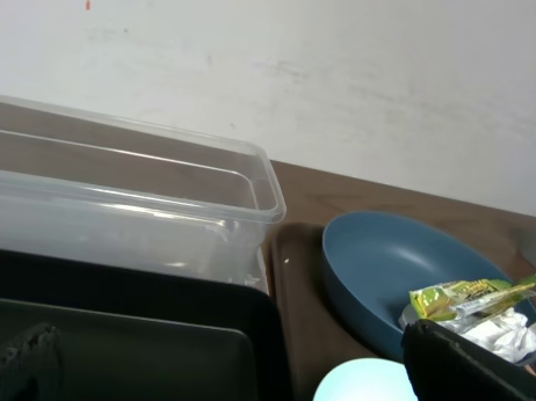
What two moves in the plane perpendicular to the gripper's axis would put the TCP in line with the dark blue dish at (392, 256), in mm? 183 mm to the right and 165 mm down
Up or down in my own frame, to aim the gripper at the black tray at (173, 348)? down
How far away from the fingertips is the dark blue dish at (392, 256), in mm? 381 mm
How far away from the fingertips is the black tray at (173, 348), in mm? 200 mm
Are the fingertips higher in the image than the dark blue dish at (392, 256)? no
